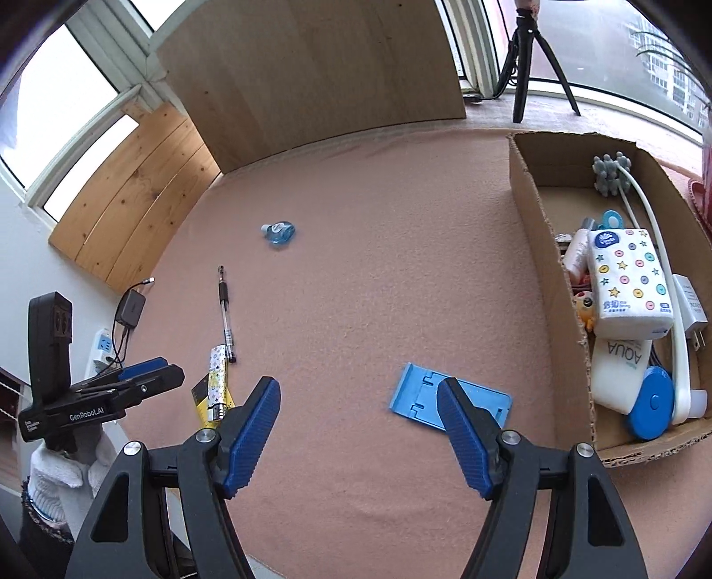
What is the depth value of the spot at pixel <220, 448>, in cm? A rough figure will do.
Its depth is about 7cm.
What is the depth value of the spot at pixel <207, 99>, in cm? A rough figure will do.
Its depth is about 38cm.
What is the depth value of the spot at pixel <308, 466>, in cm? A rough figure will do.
Its depth is about 18cm.
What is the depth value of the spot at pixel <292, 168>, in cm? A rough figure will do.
Its depth is about 41cm.
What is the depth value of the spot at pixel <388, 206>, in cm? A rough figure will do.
Its depth is about 28cm.
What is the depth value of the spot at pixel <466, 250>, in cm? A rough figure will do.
Its depth is about 22cm.
